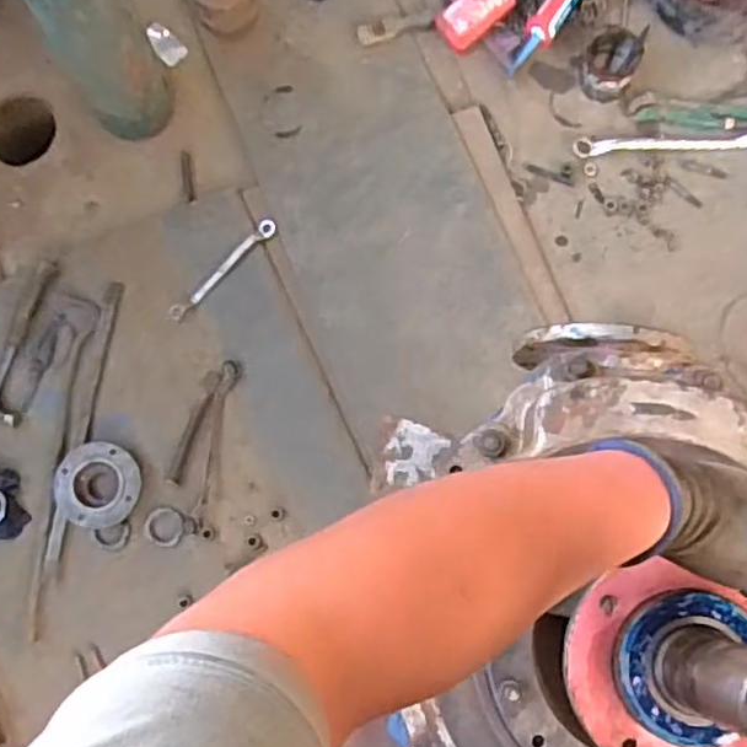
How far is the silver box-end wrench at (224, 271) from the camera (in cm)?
149.6
